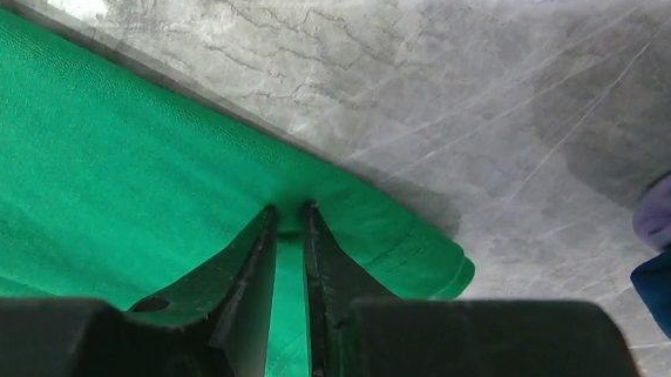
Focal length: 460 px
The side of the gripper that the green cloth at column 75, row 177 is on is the left.
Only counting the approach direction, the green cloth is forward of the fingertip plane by 0.005 m.
